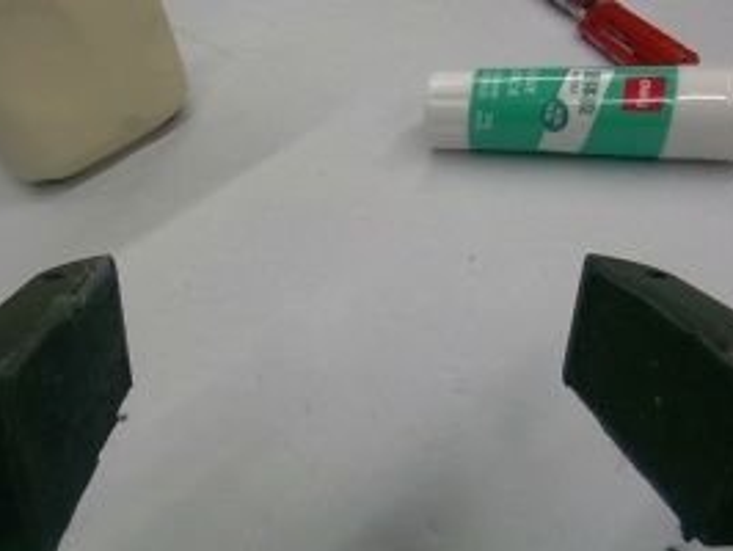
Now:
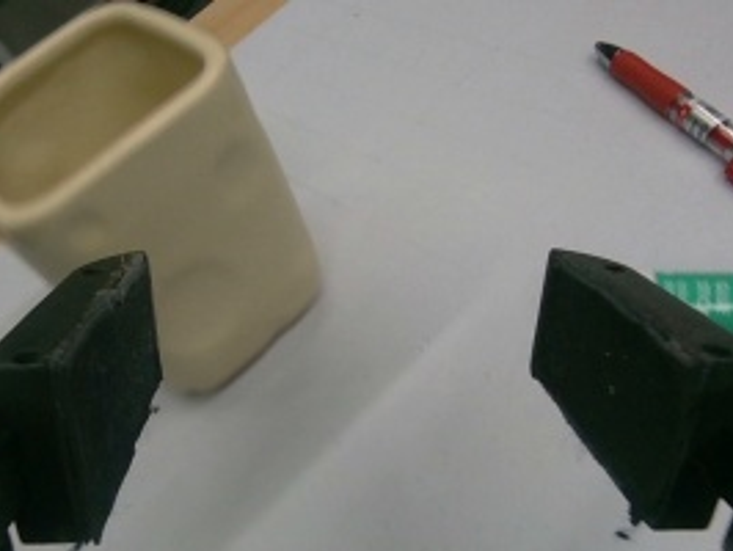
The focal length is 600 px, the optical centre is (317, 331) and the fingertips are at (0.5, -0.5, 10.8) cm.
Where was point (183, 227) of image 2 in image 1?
out of view
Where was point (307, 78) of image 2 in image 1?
out of view
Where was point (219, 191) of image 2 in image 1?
out of view
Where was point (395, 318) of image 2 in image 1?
[251, 133]
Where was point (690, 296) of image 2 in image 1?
[501, 81]
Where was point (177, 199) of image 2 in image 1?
out of view
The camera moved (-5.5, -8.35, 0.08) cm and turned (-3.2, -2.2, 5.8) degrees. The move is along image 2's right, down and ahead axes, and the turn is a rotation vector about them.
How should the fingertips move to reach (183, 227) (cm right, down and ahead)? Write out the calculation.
Match in image 1: out of view, so can't triangulate
Estimated depth ≈ 17.9 cm
Right of the camera = (x - centre x) * depth / focal length = (183 - 317) * 17.9 / 600 = -4.0 cm
Down from the camera = (y - centre y) * depth / focal length = (227 - 331) * 17.9 / 600 = -3.1 cm
Offset = (right, down, depth) - fingertips = (-4.0, -3.1, 17.9) - (0.5, -0.5, 10.8) = (-4.5, -2.6, 7.1) cm
If I closed now, would that point be between the fingertips? no
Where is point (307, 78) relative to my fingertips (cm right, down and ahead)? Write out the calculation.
Match in image 1: out of view, so can't triangulate
Estimated depth ≈ 33.3 cm
Right of the camera = (x - centre x) * depth / focal length = (307 - 317) * 33.3 / 600 = -0.6 cm
Down from the camera = (y - centre y) * depth / focal length = (78 - 331) * 33.3 / 600 = -14.0 cm
Offset = (right, down, depth) - fingertips = (-0.6, -14.0, 33.3) - (0.5, -0.5, 10.8) = (-1.1, -13.5, 22.5) cm
If I closed now, would that point be between the fingertips? no
